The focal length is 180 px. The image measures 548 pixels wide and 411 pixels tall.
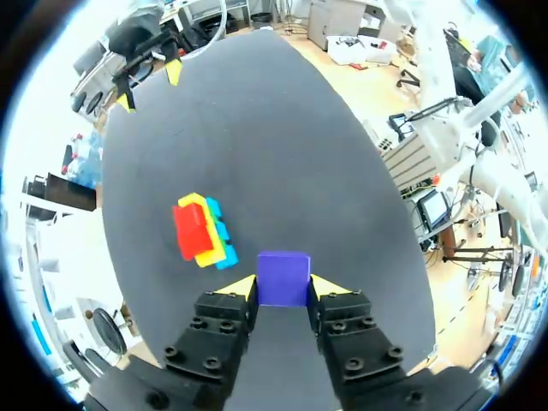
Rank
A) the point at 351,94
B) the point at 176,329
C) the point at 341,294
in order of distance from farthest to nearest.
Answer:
1. the point at 351,94
2. the point at 176,329
3. the point at 341,294

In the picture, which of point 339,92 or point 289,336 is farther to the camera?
point 339,92

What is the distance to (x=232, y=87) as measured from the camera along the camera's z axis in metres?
0.350

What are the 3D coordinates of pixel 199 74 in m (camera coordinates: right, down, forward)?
(-0.234, -0.384, 0.364)

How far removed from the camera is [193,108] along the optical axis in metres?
0.343

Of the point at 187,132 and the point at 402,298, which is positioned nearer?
the point at 402,298

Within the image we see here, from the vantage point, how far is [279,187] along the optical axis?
31.1cm

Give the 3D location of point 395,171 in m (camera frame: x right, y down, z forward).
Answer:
(0.464, -0.155, 0.625)

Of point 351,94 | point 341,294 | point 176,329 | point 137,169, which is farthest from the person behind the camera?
point 351,94

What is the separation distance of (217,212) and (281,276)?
8.39 inches

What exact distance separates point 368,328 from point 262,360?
326mm

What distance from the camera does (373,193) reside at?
0.308 metres

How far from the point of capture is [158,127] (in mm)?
338

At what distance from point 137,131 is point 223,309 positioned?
1.729 feet

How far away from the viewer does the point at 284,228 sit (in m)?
0.300

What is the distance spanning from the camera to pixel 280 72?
0.356 metres

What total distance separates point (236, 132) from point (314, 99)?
0.606 ft

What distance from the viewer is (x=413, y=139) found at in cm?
45.6

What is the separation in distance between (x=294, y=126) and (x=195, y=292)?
1.221 ft

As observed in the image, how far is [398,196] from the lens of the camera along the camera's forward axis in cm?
30.6

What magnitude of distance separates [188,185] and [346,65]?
1881 millimetres

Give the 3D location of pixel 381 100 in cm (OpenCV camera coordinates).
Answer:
(87.6, -96.1, 120.1)

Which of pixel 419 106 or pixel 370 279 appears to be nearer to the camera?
pixel 370 279
